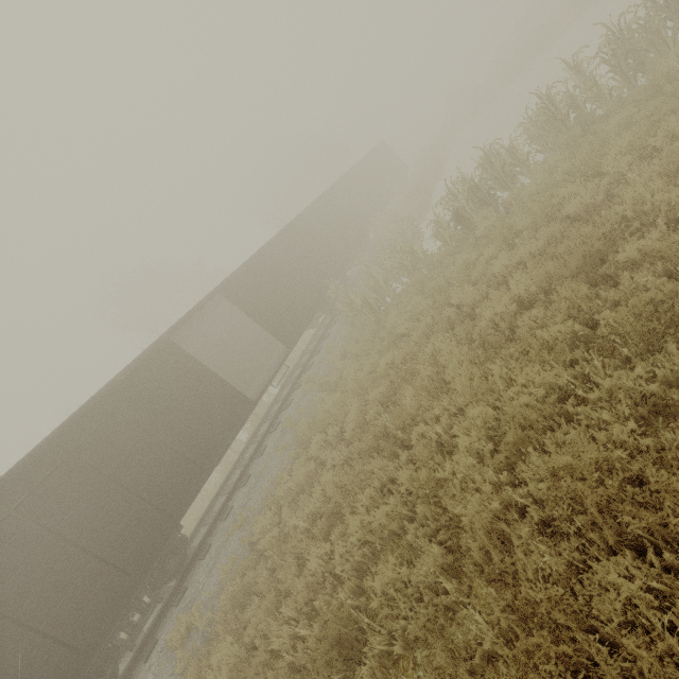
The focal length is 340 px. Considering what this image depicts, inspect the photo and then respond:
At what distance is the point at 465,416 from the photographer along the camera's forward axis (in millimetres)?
5137

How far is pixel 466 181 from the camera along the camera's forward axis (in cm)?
1095

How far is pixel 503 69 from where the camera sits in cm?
3019

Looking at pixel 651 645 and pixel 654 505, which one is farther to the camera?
pixel 654 505

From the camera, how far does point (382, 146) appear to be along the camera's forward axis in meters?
31.1

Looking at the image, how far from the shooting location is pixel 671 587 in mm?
2373

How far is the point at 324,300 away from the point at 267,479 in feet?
28.6

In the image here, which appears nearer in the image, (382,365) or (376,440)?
(376,440)

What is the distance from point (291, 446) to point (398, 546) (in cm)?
570

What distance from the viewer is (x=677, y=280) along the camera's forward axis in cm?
426

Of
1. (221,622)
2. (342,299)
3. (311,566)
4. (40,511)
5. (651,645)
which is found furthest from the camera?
(342,299)

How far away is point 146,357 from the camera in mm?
9961

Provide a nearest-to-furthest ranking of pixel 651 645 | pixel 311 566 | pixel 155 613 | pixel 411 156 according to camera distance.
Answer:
pixel 651 645, pixel 311 566, pixel 155 613, pixel 411 156

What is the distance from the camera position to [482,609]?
11.5 feet

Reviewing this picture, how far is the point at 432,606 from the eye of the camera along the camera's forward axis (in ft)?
12.7

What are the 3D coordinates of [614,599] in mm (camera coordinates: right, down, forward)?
(2073, 1961, 2557)

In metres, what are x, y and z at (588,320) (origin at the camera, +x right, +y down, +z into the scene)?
(3.44, -0.26, 4.69)

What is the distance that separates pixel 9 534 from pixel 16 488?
2.82ft

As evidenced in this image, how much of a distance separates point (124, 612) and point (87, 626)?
833 millimetres

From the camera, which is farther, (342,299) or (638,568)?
(342,299)

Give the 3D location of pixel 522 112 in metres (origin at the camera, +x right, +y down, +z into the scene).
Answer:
(11.05, -13.68, 20.50)

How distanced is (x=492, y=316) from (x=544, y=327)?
1.19m

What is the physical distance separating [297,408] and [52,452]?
20.5 feet
